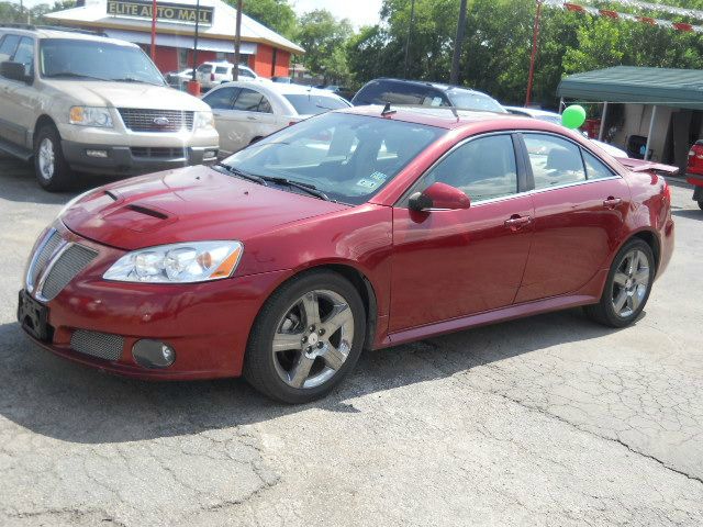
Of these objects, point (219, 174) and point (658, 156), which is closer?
point (219, 174)

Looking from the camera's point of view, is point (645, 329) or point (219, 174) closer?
point (219, 174)

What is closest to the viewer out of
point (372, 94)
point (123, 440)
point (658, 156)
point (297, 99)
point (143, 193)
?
point (123, 440)

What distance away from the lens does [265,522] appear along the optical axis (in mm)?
3189

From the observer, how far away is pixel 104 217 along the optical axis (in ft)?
13.9

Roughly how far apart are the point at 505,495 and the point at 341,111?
3033mm

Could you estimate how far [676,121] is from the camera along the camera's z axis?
24094 millimetres

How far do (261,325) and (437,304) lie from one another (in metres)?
1.26

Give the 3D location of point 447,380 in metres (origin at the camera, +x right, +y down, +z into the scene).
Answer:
(0.57, 0.69, 4.86)

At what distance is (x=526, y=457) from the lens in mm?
3986

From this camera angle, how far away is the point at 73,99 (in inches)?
357

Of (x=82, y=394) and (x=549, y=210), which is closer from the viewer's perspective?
(x=82, y=394)

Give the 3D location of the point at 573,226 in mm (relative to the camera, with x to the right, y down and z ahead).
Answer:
(1504, -249, 5551)

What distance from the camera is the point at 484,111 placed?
5.89 metres

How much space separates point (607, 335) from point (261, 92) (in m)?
7.30

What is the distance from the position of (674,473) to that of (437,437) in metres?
1.16

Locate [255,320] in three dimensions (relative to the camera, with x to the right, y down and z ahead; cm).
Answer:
(-47, 27, 398)

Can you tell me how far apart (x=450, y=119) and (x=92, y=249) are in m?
2.44

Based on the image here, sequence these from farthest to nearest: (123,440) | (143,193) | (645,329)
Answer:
(645,329)
(143,193)
(123,440)

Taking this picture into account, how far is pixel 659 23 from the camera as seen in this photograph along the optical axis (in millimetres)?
20797

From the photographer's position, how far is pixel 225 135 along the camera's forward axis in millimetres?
12258

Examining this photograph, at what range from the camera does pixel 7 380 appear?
164 inches

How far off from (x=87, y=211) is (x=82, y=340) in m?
0.83
